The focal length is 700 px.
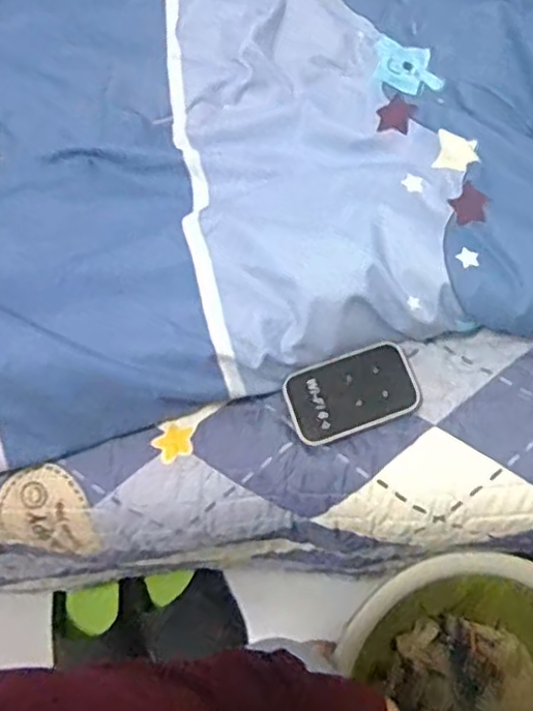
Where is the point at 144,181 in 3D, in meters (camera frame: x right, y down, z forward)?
(-0.100, -0.151, 0.607)

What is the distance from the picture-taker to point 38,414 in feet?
1.776

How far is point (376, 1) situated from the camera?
687mm

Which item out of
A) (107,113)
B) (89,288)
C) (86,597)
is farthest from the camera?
(86,597)

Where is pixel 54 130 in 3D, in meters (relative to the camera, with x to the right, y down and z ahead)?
(-0.185, -0.204, 0.646)

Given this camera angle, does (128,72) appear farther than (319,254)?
Yes

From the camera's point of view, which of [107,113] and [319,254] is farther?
[107,113]

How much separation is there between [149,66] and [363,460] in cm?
42.3

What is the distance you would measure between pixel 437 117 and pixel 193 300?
261mm

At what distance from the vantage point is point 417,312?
50.8 cm

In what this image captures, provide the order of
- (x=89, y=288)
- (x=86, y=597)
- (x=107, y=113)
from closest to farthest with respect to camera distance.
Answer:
(x=89, y=288), (x=107, y=113), (x=86, y=597)

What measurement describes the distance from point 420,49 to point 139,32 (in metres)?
0.279

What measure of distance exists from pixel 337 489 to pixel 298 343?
0.372 ft

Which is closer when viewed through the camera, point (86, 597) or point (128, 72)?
point (128, 72)

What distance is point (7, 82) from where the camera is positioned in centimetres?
67.7

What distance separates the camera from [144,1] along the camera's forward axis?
28.14 inches

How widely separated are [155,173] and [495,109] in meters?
0.301

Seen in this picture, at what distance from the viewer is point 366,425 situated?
53.4 centimetres

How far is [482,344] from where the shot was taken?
54.6cm

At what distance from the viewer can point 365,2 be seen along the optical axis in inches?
27.10

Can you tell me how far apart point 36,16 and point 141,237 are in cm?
30.4

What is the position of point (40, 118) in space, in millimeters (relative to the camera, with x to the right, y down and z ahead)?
(-199, -218, 656)

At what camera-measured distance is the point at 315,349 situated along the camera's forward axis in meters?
0.526
